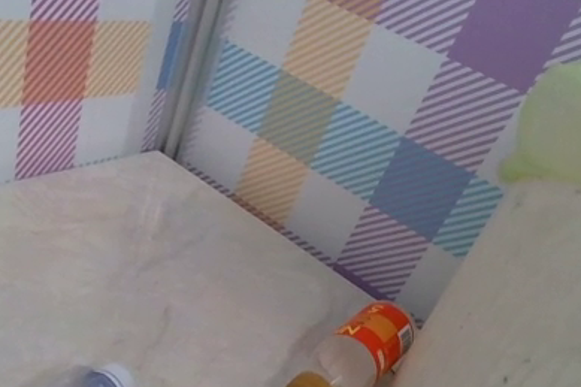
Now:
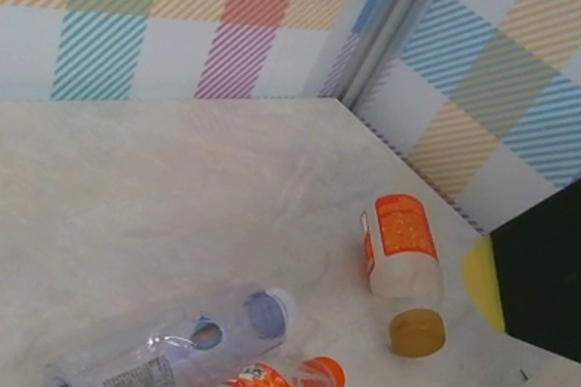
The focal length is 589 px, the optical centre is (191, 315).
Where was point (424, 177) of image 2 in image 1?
[254, 208]
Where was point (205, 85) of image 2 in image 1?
[24, 165]
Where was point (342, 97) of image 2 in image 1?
[164, 148]
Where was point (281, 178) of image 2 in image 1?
[112, 243]
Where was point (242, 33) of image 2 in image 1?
[48, 111]
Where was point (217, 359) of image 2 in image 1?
out of view
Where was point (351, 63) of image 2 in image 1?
[164, 116]
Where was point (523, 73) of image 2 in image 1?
[312, 105]
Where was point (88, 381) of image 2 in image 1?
out of view
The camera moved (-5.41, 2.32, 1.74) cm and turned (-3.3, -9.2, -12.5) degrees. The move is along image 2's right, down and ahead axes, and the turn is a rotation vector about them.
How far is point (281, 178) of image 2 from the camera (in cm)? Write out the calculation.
Same point in image 1: (112, 243)
Lens distortion: small
Corrected for the turn = (112, 243) rotated by (3.3, 9.2, 12.5) degrees = (227, 204)
Parallax in x = 227 - 281 = -54 px
Pixels from centre = 227 - 191 = 36 px
Depth = (focal length × move right - pixels from centre × move ahead) / parallax = (589 × (-5.41) - 36 × 1.74) / (-54) = (-3186.49 - 62.64) / (-54) = -3249.13 / (-54) = 60.2 cm
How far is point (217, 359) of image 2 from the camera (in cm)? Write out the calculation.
Same point in image 1: out of view, so can't triangulate
Depth ≈ 35.9 cm
